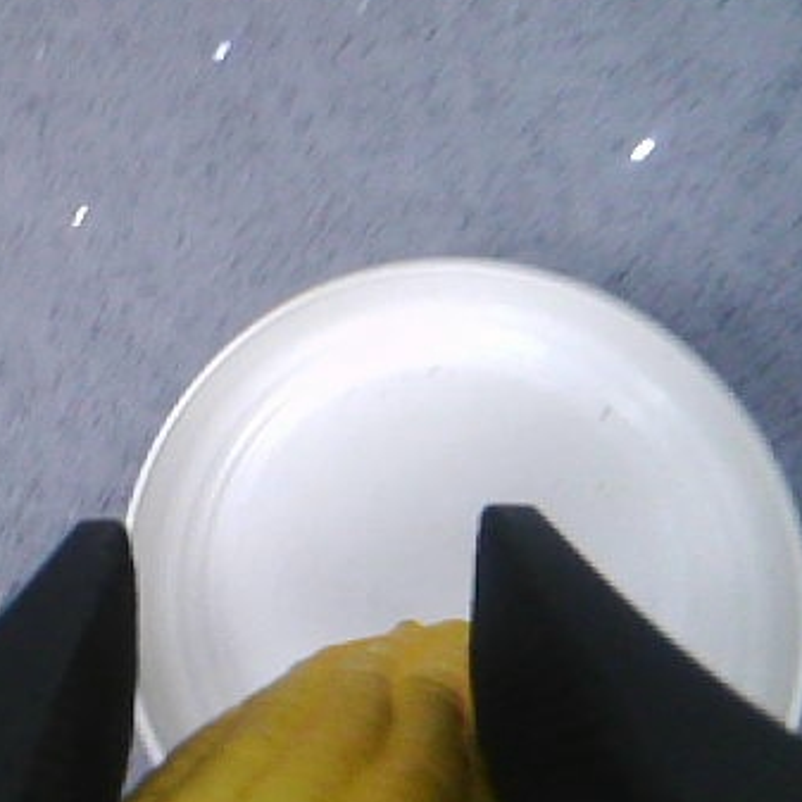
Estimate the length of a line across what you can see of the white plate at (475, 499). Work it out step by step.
True span ≈ 19.1 cm
Opposite edges: (129, 519), (783, 482)
Apparent span = √((783 - 129)² + (519 - 482)²) = 655 px
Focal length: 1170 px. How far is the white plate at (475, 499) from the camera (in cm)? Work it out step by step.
Depth = focal length · true span / apparent span = 1170 · 19.1 / 655 = 34.1 cm
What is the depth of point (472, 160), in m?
0.41
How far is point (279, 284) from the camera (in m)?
0.41
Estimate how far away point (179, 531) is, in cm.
36.6
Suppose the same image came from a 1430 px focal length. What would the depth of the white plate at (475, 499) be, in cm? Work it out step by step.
Depth = focal length · true span / apparent span = 1430 · 19.1 / 655 = 41.7 cm
